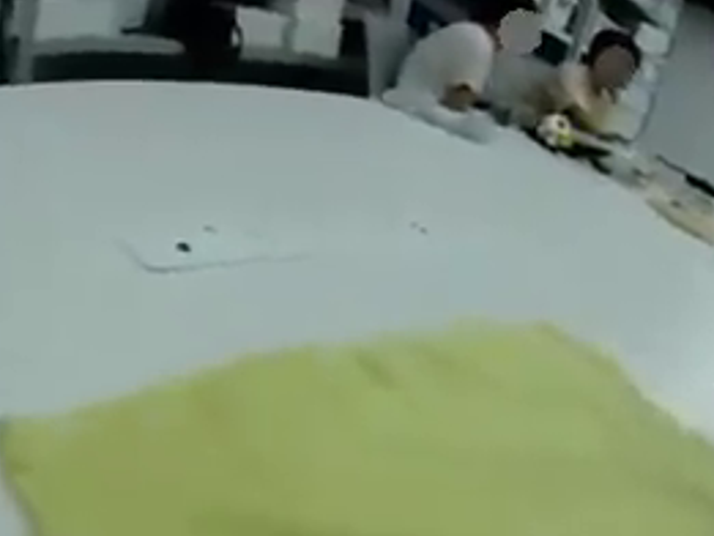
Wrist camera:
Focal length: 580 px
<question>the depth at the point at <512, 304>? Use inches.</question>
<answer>17 in.</answer>
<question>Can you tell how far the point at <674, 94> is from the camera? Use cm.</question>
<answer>430 cm.</answer>
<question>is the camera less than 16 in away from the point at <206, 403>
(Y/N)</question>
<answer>Y.</answer>
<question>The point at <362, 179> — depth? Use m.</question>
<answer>0.61 m.</answer>
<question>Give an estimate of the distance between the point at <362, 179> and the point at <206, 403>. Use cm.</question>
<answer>41 cm.</answer>
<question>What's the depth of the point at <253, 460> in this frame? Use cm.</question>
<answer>21 cm.</answer>
